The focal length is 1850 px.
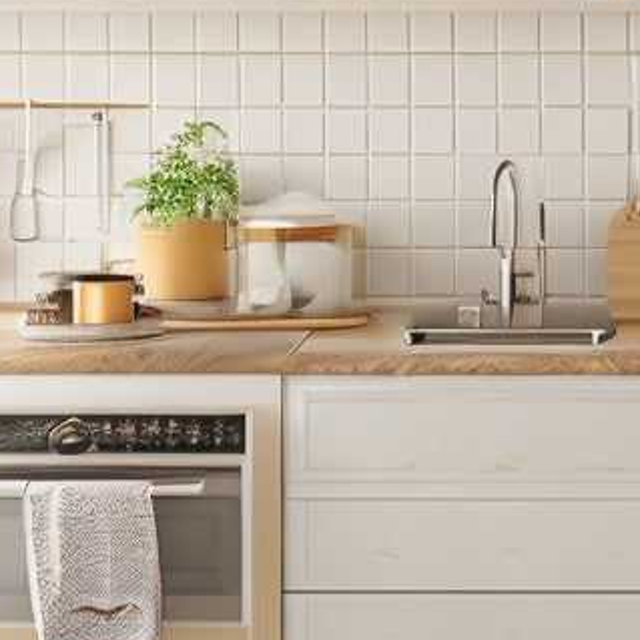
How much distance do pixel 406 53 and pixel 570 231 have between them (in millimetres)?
511

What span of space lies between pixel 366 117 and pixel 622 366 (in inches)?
37.1

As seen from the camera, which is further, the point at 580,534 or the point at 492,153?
the point at 492,153

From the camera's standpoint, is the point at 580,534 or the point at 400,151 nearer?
the point at 580,534

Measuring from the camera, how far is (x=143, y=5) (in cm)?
361

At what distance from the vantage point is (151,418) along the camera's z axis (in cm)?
330

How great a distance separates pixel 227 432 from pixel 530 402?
0.53 meters

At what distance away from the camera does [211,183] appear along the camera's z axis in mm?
3738

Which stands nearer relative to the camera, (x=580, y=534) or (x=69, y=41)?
(x=580, y=534)

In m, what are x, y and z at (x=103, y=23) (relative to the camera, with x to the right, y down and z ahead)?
(-0.46, -0.63, 3.93)

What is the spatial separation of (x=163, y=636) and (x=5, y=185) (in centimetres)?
114

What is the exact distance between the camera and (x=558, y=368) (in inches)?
127

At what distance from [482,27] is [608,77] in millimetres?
286

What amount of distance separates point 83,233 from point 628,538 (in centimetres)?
138

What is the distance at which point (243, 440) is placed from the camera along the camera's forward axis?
330cm

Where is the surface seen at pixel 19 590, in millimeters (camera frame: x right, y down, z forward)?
(-521, 469, 3346)

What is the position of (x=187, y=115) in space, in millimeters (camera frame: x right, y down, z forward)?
(-278, -431, 3927)

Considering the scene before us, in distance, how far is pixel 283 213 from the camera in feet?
12.0

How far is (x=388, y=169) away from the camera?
3.90m

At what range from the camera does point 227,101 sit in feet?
12.8

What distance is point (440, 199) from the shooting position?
3892 mm
